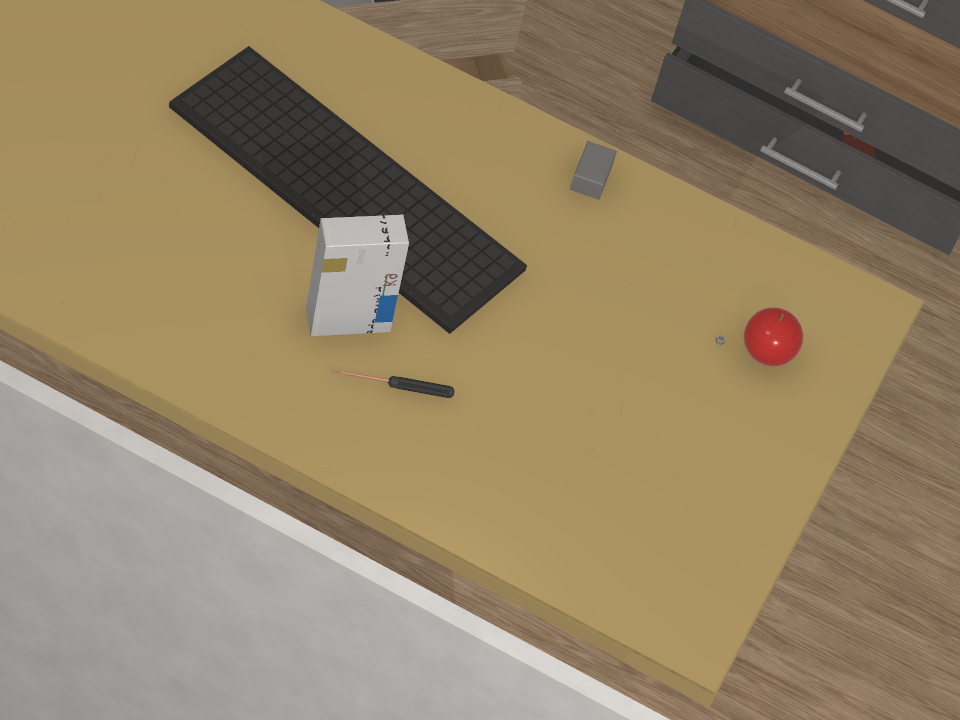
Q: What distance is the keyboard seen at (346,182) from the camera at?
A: 2.84 meters
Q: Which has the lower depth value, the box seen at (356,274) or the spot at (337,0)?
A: The box seen at (356,274)
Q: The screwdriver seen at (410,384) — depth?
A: 2.69 meters
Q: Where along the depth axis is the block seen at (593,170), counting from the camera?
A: 2.89 meters
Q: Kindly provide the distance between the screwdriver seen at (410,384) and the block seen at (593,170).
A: 0.37 meters
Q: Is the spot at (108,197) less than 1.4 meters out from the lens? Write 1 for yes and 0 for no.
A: 0
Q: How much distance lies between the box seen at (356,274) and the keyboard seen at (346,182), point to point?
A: 0.22 meters
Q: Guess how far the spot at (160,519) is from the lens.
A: 2.43 meters
